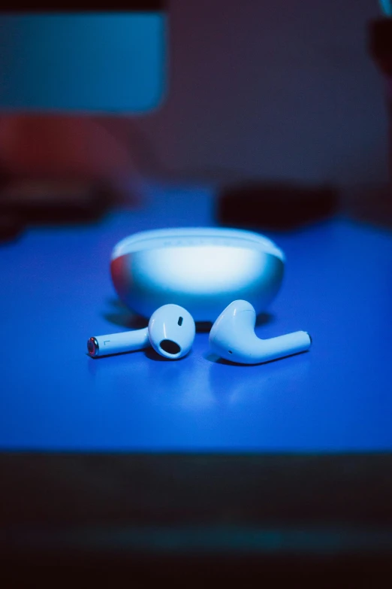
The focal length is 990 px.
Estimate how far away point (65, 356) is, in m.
0.32
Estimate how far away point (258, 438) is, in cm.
26.4
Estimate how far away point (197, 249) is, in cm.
33.8
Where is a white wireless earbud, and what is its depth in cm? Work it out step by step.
Pixel: (156, 335)
Opposite edges: (87, 349), (194, 326)
Size in the image = √((194 − 87)² + (349 − 326)²) = 109 px
Actual size ≈ 3.5 cm
Distance from the camera = focal length × actual size ÷ size in the image = 990 × 3.5 ÷ 109 = 31.8 cm
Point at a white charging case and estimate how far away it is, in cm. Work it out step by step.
Pixel: (196, 269)
Opposite edges: (110, 271), (283, 269)
Size in the image = √((283 − 110)² + (271 − 269)²) = 173 px
Actual size ≈ 5.9 cm
Distance from the camera = focal length × actual size ÷ size in the image = 990 × 5.9 ÷ 173 = 33.8 cm
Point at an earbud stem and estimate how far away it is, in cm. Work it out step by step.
Pixel: (118, 342)
Opposite edges: (87, 348), (148, 337)
Size in the image = √((148 − 87)² + (348 − 337)²) = 62 px
Actual size ≈ 2.0 cm
Distance from the camera = focal length × actual size ÷ size in the image = 990 × 2.0 ÷ 62 = 31.9 cm
